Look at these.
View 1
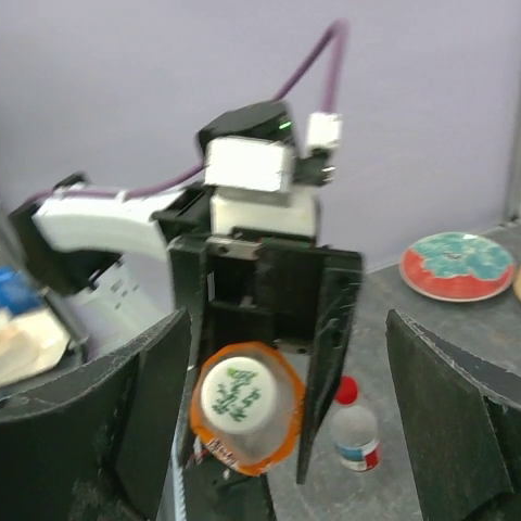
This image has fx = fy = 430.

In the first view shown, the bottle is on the right.
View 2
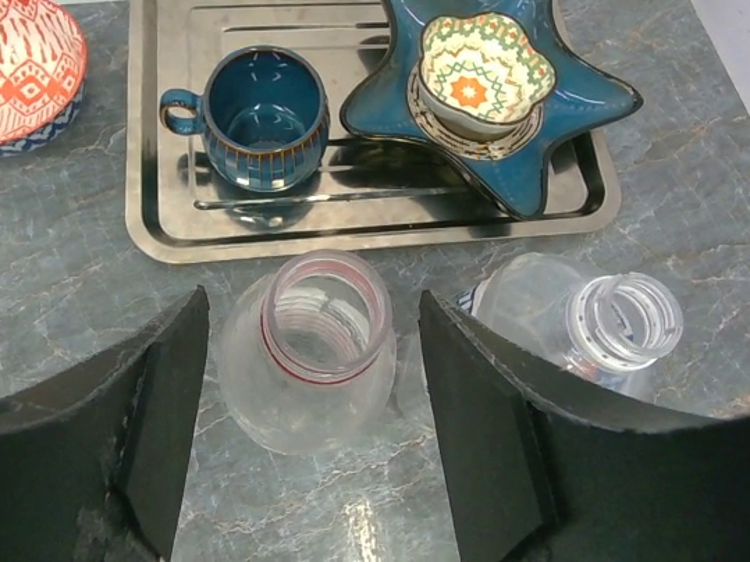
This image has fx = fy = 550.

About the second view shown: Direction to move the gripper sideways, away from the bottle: left.
